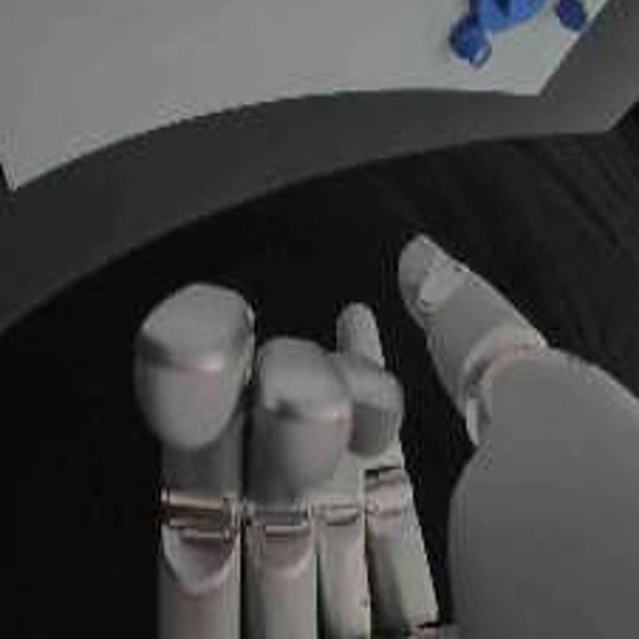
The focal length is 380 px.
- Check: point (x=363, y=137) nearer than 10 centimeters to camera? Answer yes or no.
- no
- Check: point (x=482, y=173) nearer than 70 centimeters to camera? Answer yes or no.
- no
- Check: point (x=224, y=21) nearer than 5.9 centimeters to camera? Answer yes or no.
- no
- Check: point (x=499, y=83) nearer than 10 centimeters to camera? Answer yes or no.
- no
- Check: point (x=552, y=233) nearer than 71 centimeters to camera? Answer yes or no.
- no
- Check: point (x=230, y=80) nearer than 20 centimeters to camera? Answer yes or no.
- yes
